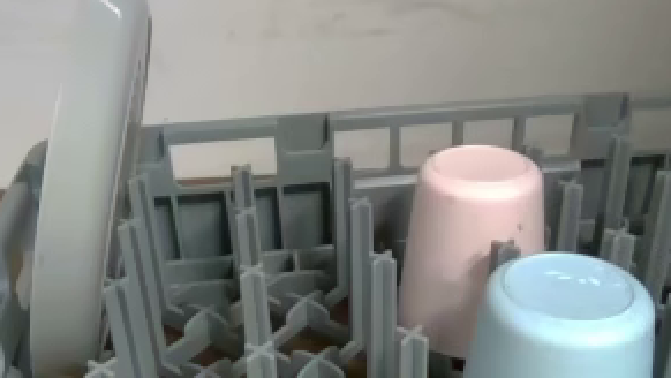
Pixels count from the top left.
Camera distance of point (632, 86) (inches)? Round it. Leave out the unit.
25

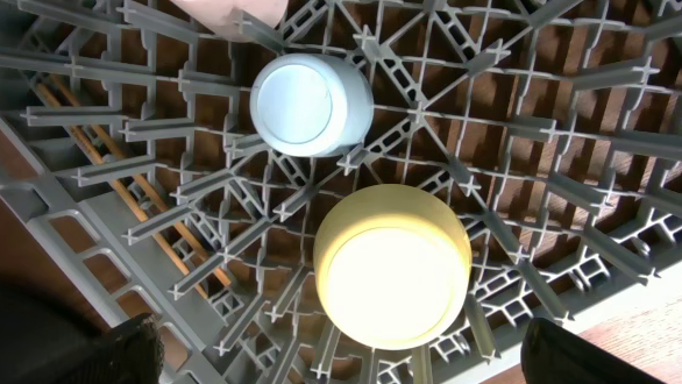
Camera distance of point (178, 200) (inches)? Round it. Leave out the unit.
13

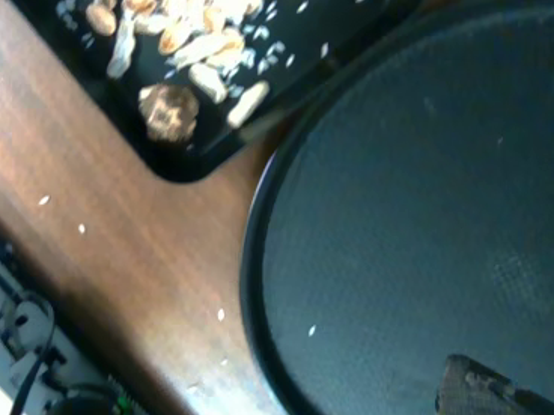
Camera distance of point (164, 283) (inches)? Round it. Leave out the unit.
13

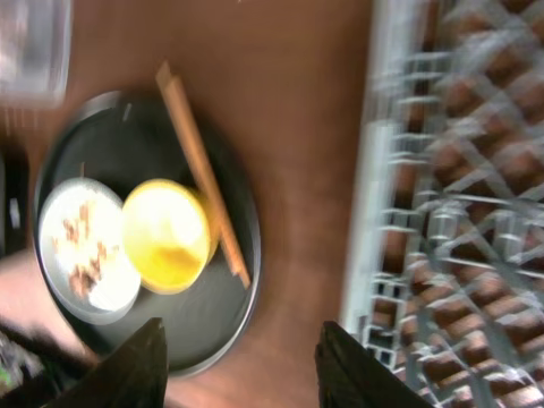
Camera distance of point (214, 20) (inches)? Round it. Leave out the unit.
16

